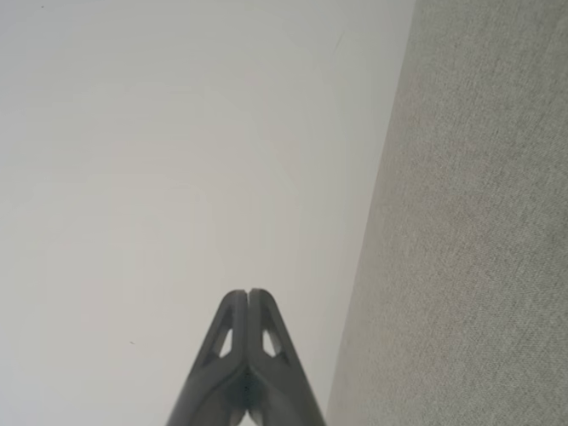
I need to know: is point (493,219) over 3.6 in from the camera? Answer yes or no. Yes.
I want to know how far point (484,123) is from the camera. 8.7 in.
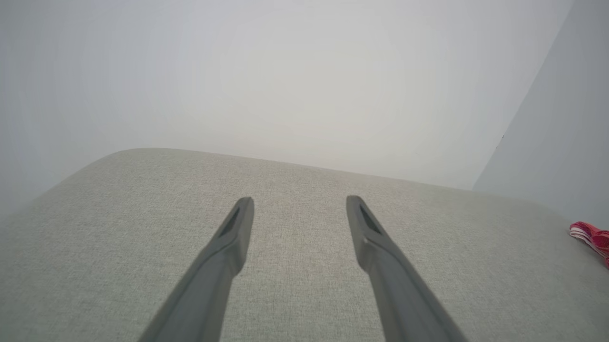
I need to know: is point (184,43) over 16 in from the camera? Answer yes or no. Yes.
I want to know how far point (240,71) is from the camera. 23.7 in.
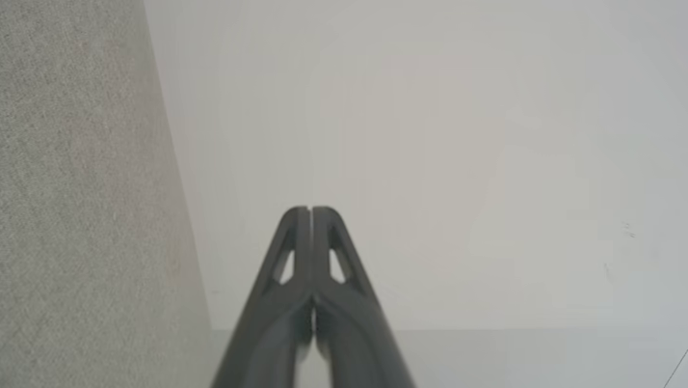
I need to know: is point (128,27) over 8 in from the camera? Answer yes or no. Yes.
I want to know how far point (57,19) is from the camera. 8.8 in.
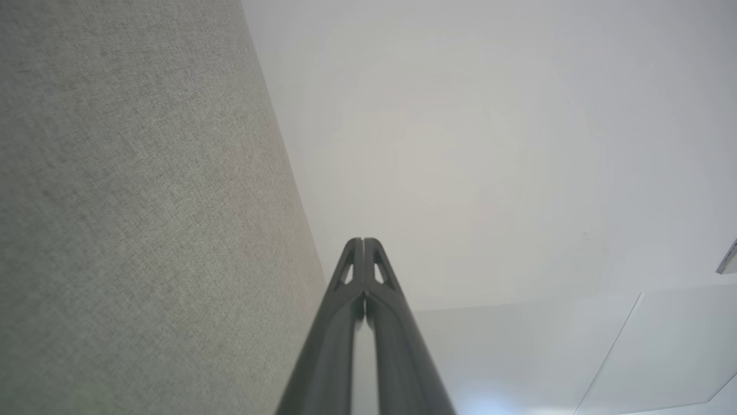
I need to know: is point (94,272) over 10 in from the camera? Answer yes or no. No.
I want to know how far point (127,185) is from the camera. 6.0 in.
